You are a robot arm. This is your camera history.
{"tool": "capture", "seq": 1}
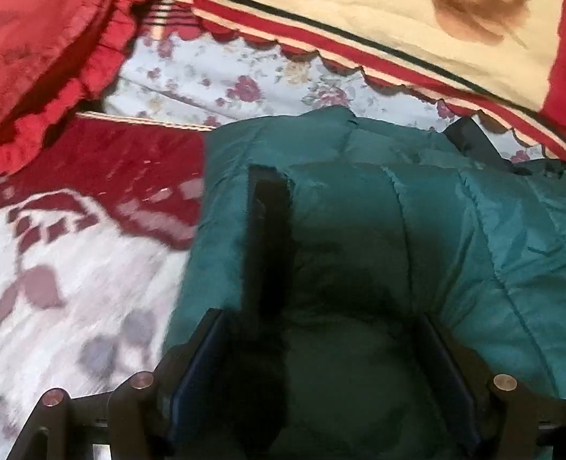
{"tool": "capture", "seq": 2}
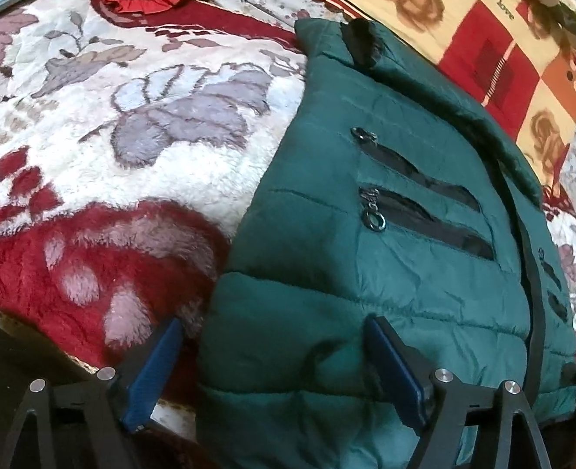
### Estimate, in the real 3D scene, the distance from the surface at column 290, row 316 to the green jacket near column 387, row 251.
Straight line: 56 millimetres.

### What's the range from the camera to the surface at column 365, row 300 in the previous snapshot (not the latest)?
I'd estimate 106 millimetres.

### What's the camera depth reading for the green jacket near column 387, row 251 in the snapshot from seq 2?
It's about 118 millimetres away.

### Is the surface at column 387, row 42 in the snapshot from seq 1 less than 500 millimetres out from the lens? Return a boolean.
True

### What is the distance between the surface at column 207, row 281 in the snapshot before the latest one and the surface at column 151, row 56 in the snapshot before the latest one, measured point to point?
Estimated: 255 millimetres.

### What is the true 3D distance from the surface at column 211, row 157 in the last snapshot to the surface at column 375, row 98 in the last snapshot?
Around 144 millimetres, point to point.

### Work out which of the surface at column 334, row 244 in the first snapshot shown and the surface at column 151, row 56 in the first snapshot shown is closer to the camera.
That's the surface at column 334, row 244 in the first snapshot shown.

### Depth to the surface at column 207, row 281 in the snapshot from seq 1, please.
The depth is 131 millimetres.

